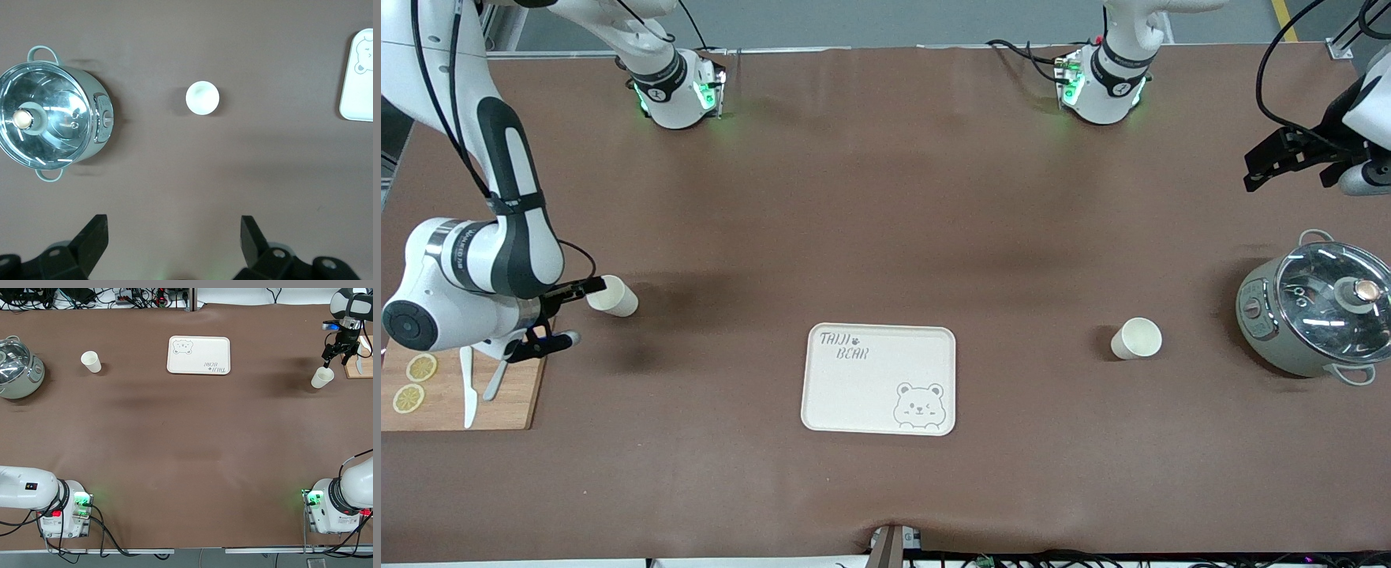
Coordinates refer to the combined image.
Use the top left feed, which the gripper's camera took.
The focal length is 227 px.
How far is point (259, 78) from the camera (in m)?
0.59
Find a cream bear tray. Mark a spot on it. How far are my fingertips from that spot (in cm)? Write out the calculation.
Where the fingertips would meet: at (174, 228), depth ≈ 16.4 cm
Cream bear tray: at (358, 75), depth ≈ 56.7 cm
Forward = object depth - fingertip depth = 56.7 - 16.4 = 40.3 cm
Right of the fingertips ≈ 44.2 cm
Down from the fingertips ≈ -23.2 cm
Total distance = √(forward² + right² + down²) = √(40.3² + 44.2² + (-23.2)²) = 64.2 cm
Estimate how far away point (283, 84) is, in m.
0.59
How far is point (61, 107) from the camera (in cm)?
55.6
